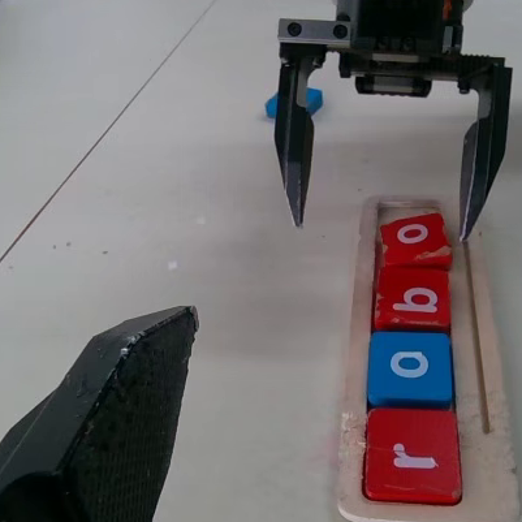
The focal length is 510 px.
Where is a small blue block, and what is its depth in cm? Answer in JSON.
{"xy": [409, 367], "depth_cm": 19.6}
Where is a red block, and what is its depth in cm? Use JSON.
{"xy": [412, 454], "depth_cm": 17.3}
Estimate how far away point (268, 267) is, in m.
0.250
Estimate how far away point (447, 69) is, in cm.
22.9
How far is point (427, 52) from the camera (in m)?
0.212
